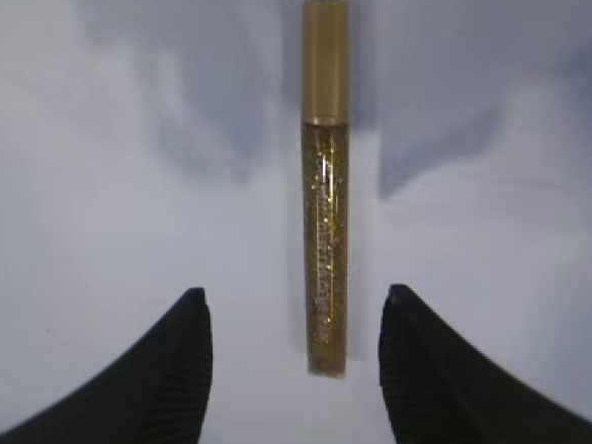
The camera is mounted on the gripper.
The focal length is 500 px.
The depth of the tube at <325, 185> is 14.8 cm.
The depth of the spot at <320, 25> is 12.9 cm.
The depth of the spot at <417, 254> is 16.8 cm.
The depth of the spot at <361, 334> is 18.7 cm.
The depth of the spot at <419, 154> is 15.2 cm.
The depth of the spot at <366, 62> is 14.2 cm.
